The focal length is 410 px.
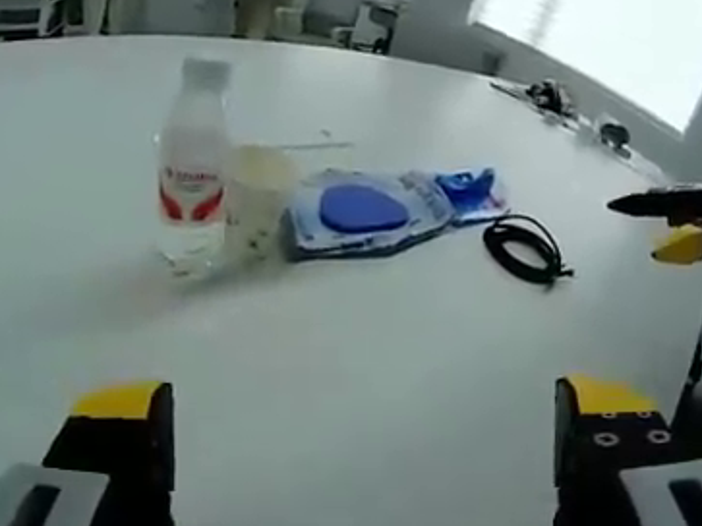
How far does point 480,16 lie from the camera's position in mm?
2442

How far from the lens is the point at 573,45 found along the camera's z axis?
1.98 meters

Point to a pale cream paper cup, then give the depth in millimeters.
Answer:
[262, 192], 300 millimeters

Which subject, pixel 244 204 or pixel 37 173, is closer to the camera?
pixel 244 204

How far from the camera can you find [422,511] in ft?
0.73

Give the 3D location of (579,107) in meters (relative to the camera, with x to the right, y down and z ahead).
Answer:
(1.393, -0.907, 2.064)

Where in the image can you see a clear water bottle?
(194,182)

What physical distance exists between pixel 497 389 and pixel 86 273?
350 millimetres

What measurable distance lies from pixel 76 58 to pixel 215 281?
25.29 inches

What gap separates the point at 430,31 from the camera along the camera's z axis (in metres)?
2.75

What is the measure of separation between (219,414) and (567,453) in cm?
21.6

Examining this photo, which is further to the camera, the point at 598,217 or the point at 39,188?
the point at 598,217

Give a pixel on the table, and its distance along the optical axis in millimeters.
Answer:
[372, 366], 305 millimeters

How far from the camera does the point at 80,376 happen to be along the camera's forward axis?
0.725 feet

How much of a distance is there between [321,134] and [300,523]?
1.724ft

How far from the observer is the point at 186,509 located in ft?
0.61

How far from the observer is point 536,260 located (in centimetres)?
49.1

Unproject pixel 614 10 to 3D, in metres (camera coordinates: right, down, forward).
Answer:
(1.569, -1.434, 1.689)

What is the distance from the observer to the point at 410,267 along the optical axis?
41.1 centimetres

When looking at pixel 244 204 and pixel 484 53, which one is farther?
pixel 484 53
